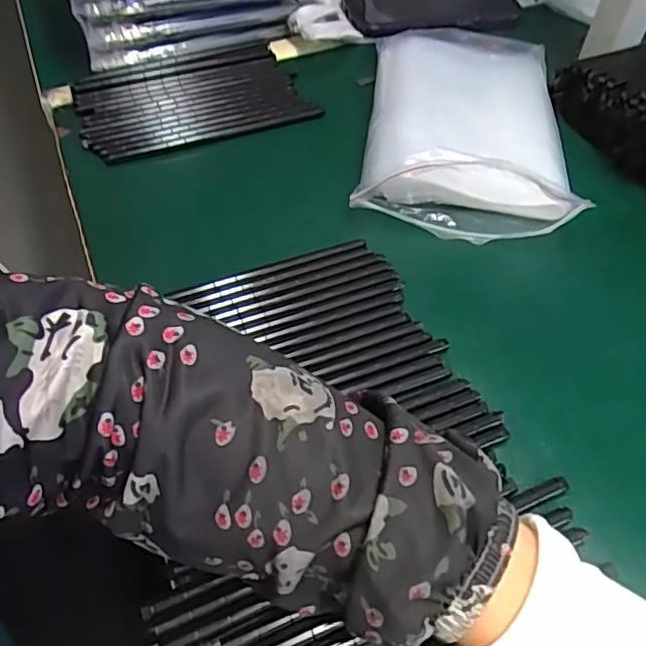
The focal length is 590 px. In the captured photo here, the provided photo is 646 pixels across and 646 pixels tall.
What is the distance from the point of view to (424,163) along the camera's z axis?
37.6 centimetres

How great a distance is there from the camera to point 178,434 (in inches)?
7.97

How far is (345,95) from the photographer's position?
1.650ft

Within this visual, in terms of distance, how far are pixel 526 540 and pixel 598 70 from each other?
375mm

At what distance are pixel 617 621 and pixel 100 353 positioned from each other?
212 mm

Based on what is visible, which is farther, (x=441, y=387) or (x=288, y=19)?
(x=288, y=19)

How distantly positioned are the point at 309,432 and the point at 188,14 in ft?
1.447

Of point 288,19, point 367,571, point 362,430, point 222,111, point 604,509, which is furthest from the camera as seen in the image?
point 288,19

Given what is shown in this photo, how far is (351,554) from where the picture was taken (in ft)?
0.694

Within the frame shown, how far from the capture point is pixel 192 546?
0.736 feet

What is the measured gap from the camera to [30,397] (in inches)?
7.41

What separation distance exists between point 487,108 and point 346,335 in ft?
0.768

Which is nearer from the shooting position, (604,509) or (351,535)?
(351,535)

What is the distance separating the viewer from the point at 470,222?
15.96 inches

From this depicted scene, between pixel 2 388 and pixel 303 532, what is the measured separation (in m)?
0.110

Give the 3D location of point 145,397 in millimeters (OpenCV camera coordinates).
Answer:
(-61, 26, 201)

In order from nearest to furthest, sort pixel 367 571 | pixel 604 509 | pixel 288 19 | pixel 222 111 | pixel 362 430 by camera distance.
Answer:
pixel 367 571
pixel 362 430
pixel 604 509
pixel 222 111
pixel 288 19

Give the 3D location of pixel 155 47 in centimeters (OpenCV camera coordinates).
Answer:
(-15.0, -24.7, 50.5)

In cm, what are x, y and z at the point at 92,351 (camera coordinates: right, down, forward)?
(-8.0, 1.0, 20.1)

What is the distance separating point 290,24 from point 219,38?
0.222 ft

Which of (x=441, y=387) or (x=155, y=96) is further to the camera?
(x=155, y=96)

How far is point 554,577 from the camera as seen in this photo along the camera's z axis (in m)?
0.222

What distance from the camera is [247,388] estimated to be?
0.211 metres
